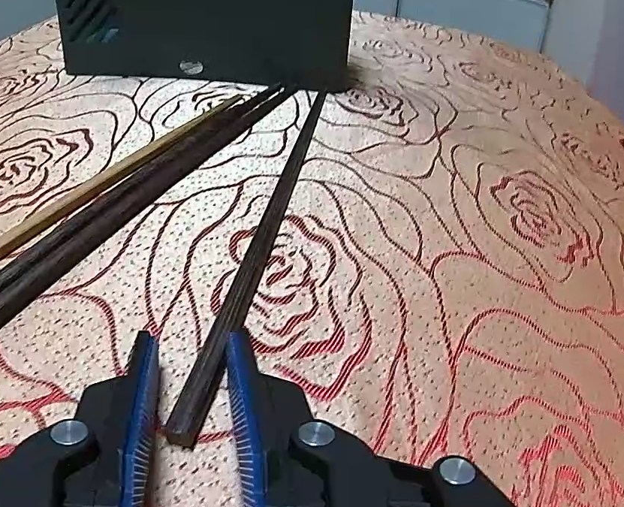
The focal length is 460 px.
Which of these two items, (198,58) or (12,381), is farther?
(198,58)

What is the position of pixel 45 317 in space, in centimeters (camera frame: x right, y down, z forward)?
(-8.4, 2.2, 12.9)

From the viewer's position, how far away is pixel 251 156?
0.222 metres

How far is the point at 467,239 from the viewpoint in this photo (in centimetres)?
19.2

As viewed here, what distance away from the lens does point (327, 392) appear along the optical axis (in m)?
0.127

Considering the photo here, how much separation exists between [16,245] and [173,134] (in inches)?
4.09

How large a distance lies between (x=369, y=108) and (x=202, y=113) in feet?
0.351

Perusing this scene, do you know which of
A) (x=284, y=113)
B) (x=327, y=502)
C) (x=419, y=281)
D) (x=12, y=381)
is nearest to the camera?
(x=327, y=502)

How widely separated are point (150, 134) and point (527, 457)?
0.734 ft

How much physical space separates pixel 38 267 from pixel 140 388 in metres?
0.076

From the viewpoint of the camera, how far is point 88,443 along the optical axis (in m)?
0.071

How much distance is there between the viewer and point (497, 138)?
281 millimetres

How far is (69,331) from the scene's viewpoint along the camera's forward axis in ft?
0.417

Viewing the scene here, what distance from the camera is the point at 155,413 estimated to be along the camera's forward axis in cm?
11.2

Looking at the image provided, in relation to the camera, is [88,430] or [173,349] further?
[173,349]

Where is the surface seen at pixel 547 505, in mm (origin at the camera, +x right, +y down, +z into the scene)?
(72, 70, 106)

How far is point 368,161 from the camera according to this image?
232 mm

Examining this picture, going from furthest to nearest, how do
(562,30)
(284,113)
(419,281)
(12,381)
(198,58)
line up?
(562,30), (198,58), (284,113), (419,281), (12,381)

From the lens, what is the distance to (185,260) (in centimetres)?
15.9

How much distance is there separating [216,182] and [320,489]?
151 millimetres

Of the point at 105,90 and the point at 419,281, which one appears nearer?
the point at 419,281

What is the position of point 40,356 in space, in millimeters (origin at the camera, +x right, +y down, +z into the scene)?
(-79, 32, 118)

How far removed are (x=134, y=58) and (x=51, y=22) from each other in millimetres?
269
